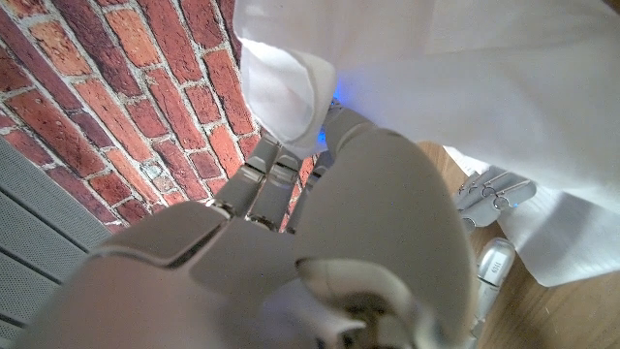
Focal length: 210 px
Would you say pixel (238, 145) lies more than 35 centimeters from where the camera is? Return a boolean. True
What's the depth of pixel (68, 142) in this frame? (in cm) 51
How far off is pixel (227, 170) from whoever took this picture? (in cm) 62
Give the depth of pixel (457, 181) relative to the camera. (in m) 0.29
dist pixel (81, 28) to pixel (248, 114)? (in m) 0.32
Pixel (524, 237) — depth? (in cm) 22
